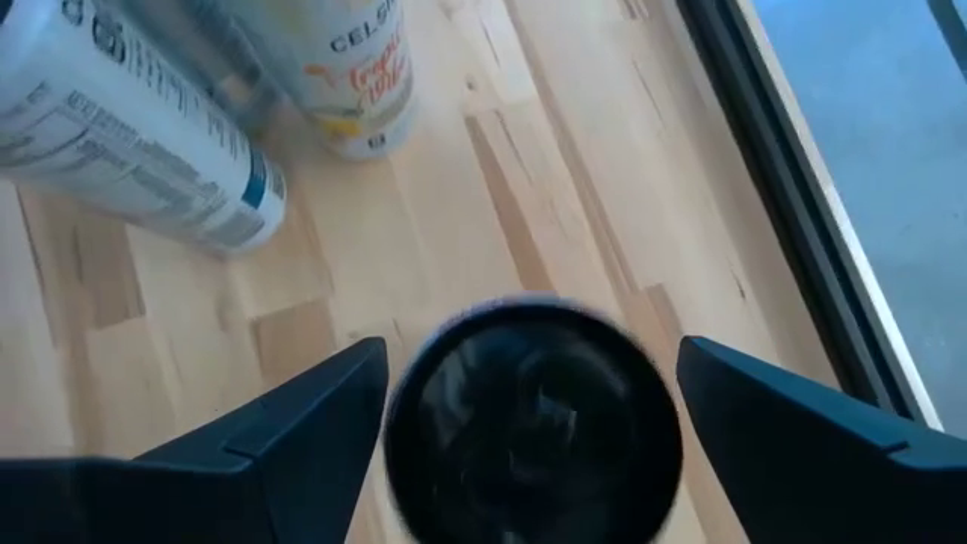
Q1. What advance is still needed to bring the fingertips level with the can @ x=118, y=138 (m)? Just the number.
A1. 0.038

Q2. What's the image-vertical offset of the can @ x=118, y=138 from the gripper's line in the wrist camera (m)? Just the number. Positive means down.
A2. -0.044

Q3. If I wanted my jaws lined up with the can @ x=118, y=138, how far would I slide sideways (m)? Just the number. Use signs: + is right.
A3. -0.111

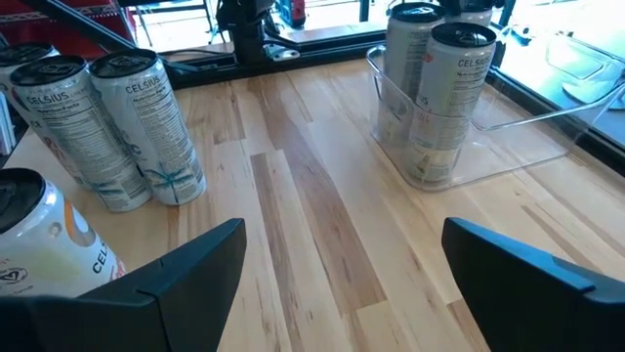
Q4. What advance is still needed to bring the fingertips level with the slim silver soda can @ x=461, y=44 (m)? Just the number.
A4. 0.187

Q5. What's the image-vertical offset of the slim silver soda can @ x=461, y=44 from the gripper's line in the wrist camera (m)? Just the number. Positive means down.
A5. -0.066

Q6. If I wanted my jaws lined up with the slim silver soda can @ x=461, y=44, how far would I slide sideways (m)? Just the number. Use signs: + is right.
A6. 0.107

